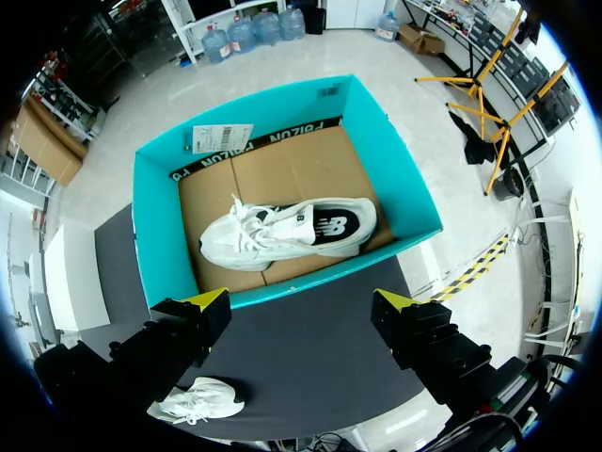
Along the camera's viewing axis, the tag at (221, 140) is 32.8 cm out.
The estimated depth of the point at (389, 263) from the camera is 34.7 cm.
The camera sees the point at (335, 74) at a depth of 141.6 cm.
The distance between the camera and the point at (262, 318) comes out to 33.4 cm.
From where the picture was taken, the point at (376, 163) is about 32.2 cm away.
